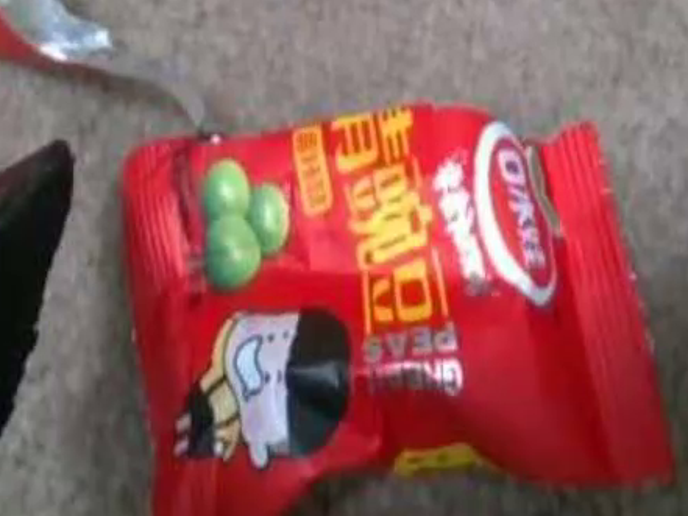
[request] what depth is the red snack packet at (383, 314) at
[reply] around 110 mm
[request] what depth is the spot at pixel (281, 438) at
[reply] around 107 mm
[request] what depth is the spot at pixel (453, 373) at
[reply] around 109 mm
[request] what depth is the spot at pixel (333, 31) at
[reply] around 141 mm
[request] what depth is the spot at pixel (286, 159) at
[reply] around 116 mm
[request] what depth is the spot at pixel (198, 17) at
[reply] around 142 mm
